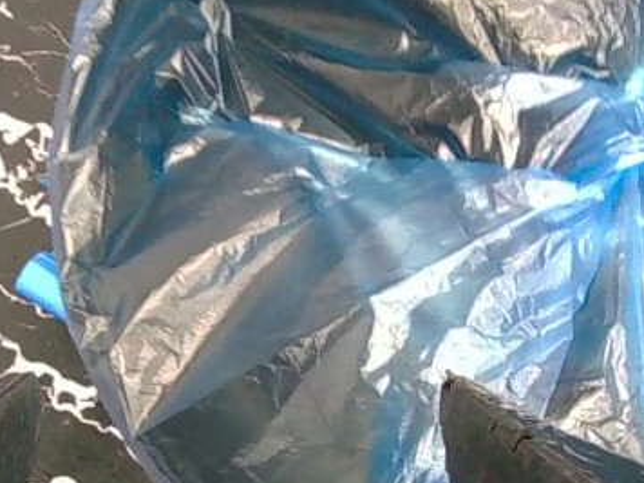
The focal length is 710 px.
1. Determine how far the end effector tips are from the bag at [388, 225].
0.064 m
